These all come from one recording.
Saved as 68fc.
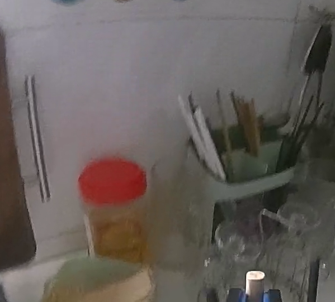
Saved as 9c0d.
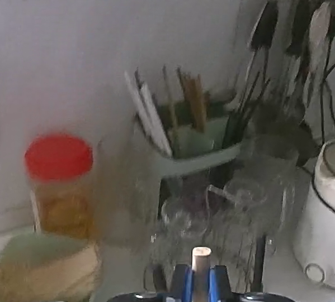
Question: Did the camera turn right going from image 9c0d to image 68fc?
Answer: No.

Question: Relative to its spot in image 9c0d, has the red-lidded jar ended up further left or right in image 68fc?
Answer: Right.

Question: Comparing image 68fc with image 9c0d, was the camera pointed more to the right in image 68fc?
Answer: No.

